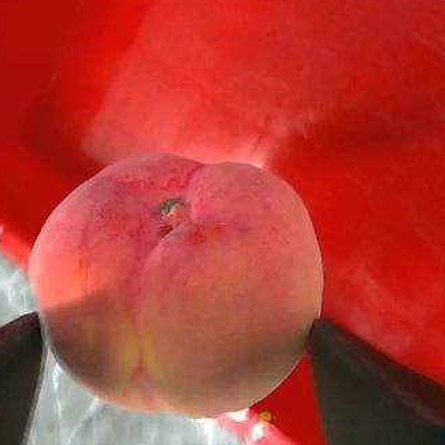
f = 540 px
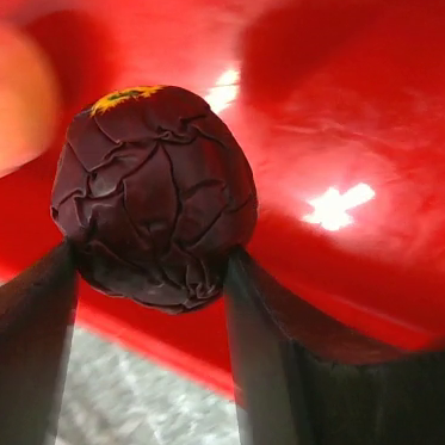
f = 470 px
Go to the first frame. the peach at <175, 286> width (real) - 7.8cm
